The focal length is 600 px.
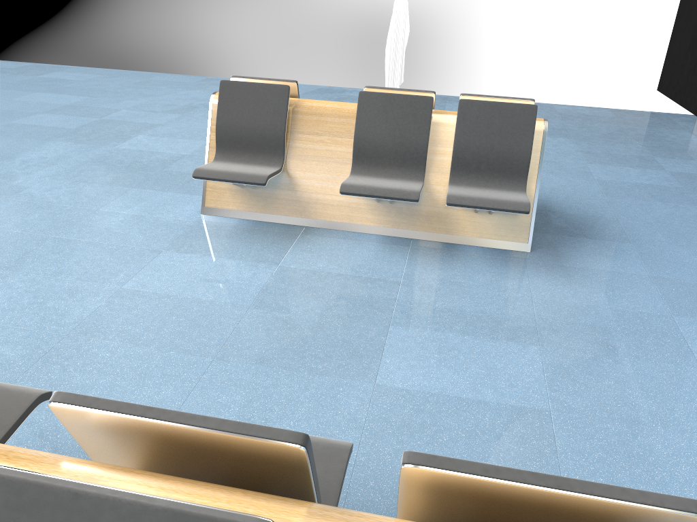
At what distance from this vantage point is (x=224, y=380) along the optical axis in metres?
2.59

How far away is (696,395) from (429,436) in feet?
4.11

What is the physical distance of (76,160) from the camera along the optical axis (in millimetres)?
5275

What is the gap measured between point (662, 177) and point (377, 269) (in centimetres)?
344

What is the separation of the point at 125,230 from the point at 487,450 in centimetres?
277

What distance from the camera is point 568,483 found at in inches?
38.1

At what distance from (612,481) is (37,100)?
298 inches

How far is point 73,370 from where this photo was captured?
2614 millimetres

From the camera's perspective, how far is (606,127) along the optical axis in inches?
290

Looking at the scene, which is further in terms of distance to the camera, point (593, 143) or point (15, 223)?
point (593, 143)

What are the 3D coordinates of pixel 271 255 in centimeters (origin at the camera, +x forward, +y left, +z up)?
(372, 47, 3)

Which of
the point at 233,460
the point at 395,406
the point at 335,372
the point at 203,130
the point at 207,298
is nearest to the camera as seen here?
the point at 233,460

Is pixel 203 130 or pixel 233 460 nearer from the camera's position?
pixel 233 460

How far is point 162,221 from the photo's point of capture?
4.13 metres

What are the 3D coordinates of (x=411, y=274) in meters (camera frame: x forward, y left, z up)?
(3.57, -0.37, -0.08)

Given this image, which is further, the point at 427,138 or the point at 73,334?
the point at 427,138

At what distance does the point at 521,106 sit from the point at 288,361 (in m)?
2.25

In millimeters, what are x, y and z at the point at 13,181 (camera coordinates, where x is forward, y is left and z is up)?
(4726, 2624, 621)

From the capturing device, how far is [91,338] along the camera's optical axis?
2.84 m

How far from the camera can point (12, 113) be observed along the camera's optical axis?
6.73 metres

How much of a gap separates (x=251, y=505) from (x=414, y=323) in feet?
6.92

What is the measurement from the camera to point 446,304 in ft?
10.7

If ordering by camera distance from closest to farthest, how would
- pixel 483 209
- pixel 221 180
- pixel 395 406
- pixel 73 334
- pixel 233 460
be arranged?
pixel 233 460, pixel 395 406, pixel 73 334, pixel 483 209, pixel 221 180
